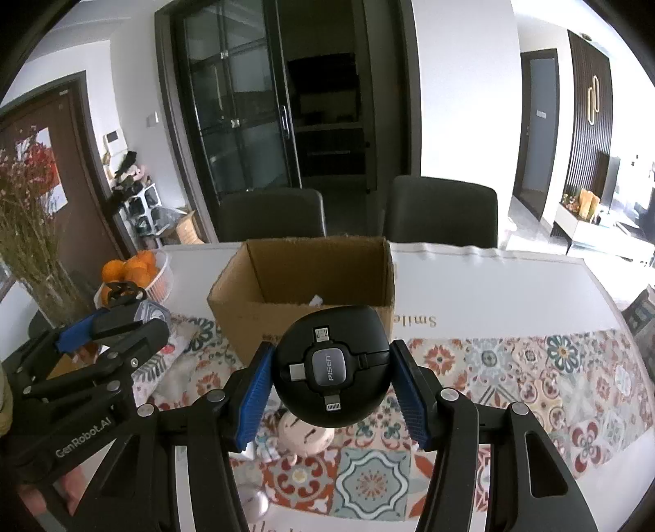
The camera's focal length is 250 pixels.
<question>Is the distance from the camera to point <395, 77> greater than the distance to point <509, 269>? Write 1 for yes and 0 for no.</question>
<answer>1</answer>
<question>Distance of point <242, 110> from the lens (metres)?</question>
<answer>1.237 metres.</answer>
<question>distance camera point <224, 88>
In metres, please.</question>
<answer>1.132 metres.</answer>
